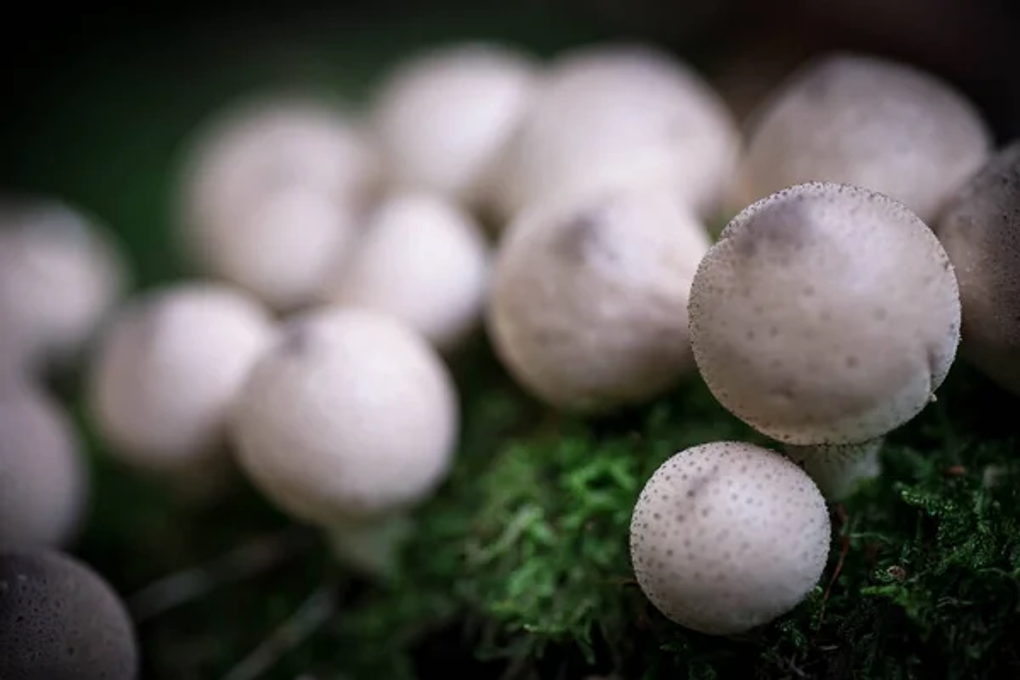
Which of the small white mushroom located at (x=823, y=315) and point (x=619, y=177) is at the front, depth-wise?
The small white mushroom located at (x=823, y=315).
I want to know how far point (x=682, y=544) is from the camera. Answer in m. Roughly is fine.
Roughly 0.14 m.
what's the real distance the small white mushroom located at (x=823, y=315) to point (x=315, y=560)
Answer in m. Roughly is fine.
Roughly 0.09 m.
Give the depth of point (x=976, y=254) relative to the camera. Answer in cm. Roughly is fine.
Roughly 16 cm.
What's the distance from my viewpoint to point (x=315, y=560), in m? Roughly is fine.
Roughly 0.20 m.
